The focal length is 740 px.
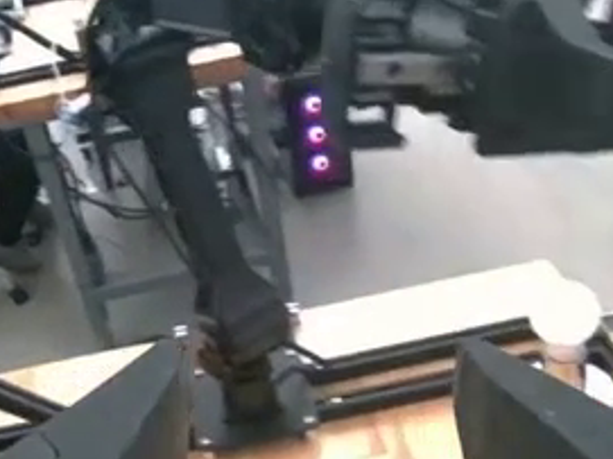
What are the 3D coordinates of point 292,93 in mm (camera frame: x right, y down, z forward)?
(-56, -484, 2638)

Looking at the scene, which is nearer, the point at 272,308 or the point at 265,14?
the point at 265,14

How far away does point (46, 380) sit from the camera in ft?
2.791

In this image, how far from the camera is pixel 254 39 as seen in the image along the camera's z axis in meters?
0.432

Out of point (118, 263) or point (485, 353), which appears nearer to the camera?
point (485, 353)

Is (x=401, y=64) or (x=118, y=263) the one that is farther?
(x=118, y=263)

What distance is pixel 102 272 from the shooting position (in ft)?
6.994

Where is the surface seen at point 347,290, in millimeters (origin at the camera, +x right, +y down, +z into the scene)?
(121, 192, 2305)

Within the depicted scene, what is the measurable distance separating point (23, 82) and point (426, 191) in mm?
1554

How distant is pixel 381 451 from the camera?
0.713 metres

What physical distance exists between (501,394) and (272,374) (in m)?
0.663

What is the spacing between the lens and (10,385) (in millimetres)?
682

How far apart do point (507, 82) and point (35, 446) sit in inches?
9.63

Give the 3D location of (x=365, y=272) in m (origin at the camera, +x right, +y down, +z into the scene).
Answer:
(0.183, 0.140, 2.380)

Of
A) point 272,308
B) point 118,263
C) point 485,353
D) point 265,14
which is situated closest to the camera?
point 485,353

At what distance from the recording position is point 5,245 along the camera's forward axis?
2476 mm

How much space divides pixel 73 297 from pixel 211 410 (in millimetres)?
1766

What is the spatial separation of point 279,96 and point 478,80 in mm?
2404

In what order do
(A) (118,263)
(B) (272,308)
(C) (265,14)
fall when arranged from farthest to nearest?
(A) (118,263) > (B) (272,308) > (C) (265,14)

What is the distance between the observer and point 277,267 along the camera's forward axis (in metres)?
2.172

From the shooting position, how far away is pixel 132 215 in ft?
8.266

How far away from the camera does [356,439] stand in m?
0.727

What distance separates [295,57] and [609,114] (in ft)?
0.660
